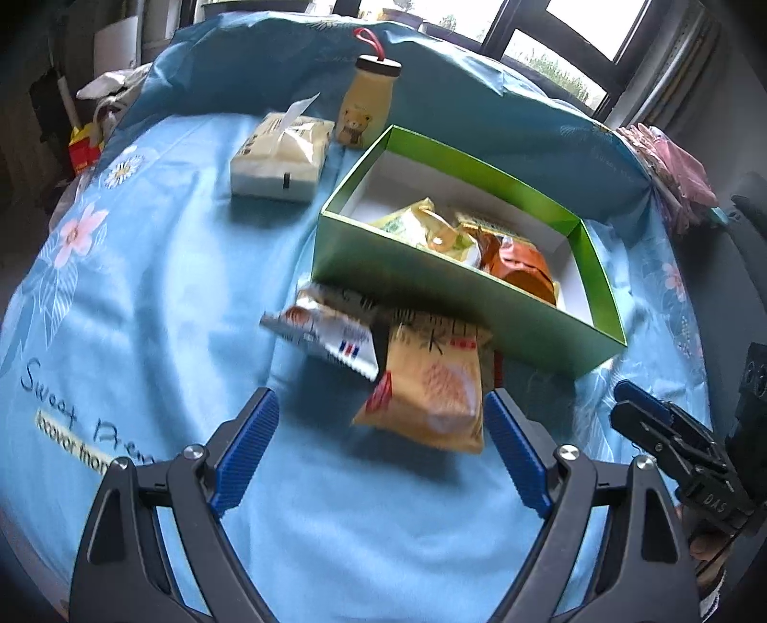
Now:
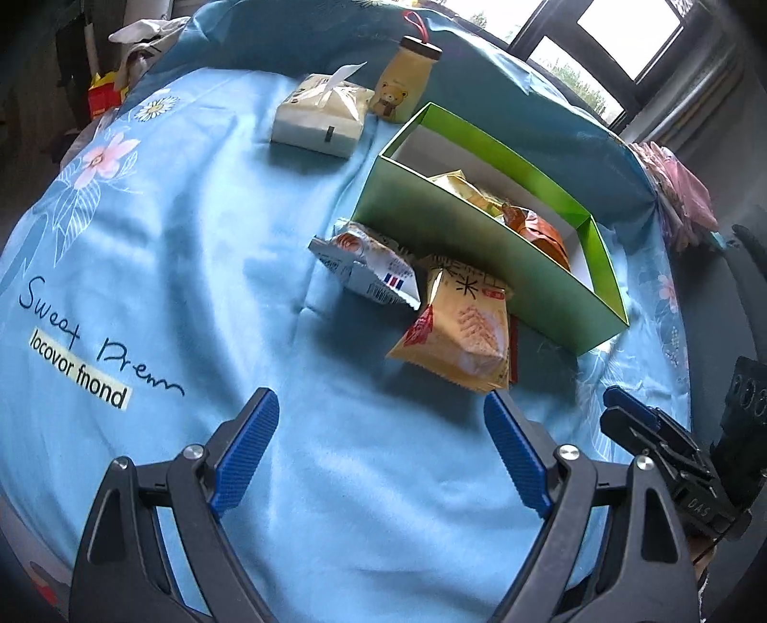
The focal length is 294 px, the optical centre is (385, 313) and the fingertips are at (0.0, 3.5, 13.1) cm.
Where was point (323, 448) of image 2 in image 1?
[297, 514]
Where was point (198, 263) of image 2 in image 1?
[165, 346]
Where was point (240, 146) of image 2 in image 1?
[201, 206]
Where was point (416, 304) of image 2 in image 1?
[373, 372]
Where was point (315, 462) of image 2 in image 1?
[290, 527]
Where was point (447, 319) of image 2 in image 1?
[409, 383]
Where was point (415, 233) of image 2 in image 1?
[378, 284]
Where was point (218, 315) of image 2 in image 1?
[187, 397]
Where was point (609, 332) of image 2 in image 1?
[606, 354]
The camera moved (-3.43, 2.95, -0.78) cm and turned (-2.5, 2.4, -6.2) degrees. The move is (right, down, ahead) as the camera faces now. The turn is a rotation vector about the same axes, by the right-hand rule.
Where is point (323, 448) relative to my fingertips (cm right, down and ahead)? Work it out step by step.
Match in image 1: (297, 514)
Lens distortion: too large to triangulate
Estimated depth ~ 14.2 cm
Right of the camera ~ -3.3 cm
Down from the camera ~ 7.2 cm
Offset = (right, down, depth) - fingertips = (-3.3, 7.2, 14.2) - (0.0, 3.5, 13.1) = (-3.3, 3.7, 1.1) cm
Between the fingers? no
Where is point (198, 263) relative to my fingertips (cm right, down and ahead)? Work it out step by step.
Match in image 1: (165, 346)
Lens distortion: too large to triangulate
Estimated depth ~ 15.1 cm
Right of the camera ~ -11.4 cm
Down from the camera ~ -3.1 cm
Offset = (right, down, depth) - fingertips = (-11.4, -3.1, 15.1) - (0.0, 3.5, 13.1) = (-11.4, -6.6, 2.0) cm
Between the fingers? no
